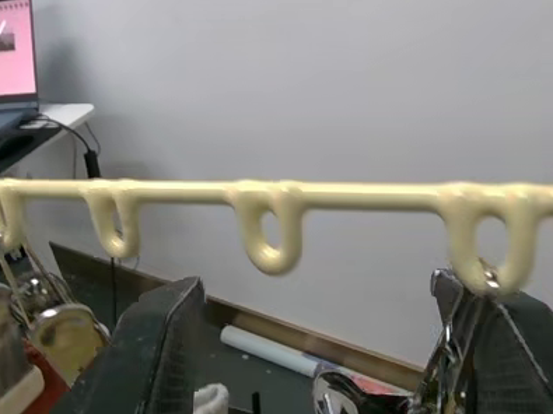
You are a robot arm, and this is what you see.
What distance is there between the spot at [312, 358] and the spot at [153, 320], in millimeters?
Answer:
~1146 millimeters
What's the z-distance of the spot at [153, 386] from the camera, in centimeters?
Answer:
7 centimeters, roughly.
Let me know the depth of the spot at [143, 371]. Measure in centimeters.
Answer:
7 centimeters from the camera.
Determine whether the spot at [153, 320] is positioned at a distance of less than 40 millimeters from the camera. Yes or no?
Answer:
no
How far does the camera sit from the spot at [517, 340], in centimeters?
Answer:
7 centimeters.
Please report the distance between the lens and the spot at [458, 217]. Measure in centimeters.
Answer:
Estimated at 9 centimeters.
